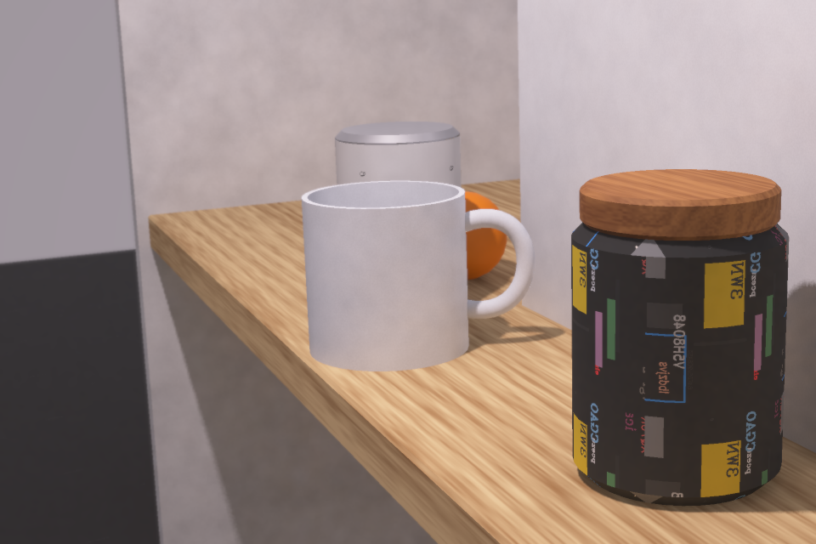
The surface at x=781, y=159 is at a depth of 54.1 centimetres.
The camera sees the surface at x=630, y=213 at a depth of 47.4 centimetres.
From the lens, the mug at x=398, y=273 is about 66.1 centimetres away.
